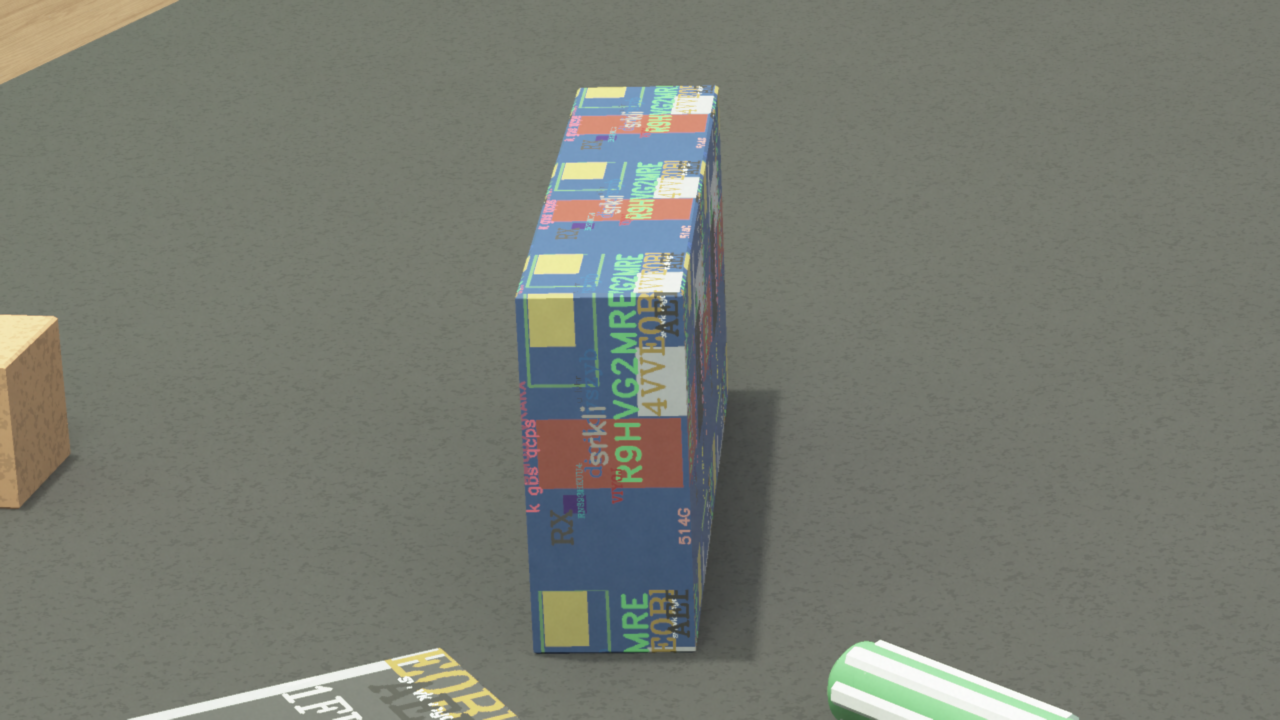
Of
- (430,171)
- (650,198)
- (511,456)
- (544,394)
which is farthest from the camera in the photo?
(430,171)

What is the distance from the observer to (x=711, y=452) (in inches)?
37.45

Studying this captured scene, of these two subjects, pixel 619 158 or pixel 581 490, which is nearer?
pixel 581 490

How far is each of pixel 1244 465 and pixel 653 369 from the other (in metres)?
0.20

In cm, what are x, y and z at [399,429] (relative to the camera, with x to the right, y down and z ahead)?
(-6.6, 1.9, 102.3)

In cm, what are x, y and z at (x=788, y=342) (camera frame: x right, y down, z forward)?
(4.3, -0.5, 107.8)

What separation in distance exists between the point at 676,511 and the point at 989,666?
8.0 cm

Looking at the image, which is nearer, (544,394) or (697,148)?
(544,394)

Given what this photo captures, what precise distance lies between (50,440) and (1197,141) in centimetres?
43.8

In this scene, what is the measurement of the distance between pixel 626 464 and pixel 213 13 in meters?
0.65

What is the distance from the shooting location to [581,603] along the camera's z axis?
87.2 centimetres

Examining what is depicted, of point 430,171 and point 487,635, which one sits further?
point 430,171

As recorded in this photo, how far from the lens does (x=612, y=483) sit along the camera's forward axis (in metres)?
0.86

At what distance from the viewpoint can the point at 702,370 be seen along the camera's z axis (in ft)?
3.01

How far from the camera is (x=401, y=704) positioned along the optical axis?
70.4 centimetres

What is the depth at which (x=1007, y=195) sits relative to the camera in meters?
1.20

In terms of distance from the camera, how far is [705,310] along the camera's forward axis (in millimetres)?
933

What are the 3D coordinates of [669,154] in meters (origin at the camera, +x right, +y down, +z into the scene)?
(0.007, -0.052, 0.948)

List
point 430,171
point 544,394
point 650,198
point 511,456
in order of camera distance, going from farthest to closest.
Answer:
point 430,171 → point 511,456 → point 650,198 → point 544,394

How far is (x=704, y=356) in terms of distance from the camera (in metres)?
0.93

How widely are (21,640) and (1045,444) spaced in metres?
0.28

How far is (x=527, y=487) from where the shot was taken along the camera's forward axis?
0.86 meters

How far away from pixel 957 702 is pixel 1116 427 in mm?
219
